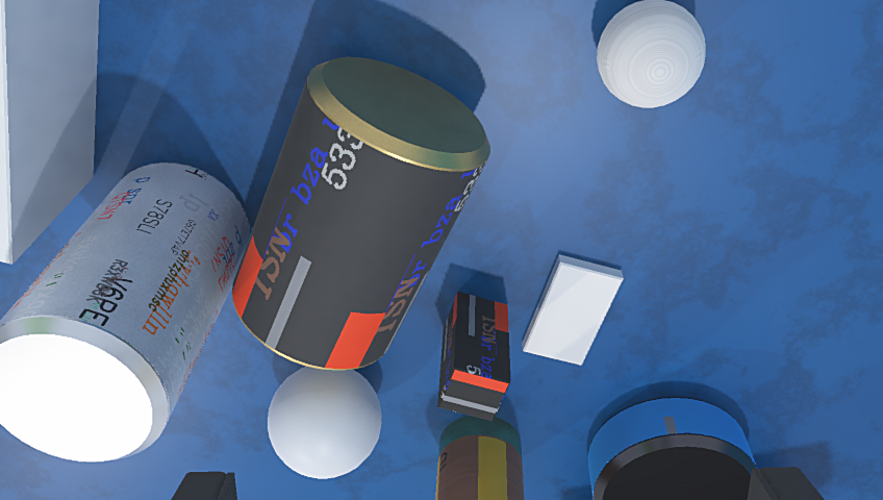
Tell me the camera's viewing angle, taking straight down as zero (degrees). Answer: 32
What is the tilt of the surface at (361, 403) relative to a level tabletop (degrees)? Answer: 77
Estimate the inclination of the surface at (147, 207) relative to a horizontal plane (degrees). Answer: 90
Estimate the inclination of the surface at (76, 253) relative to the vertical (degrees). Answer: 0
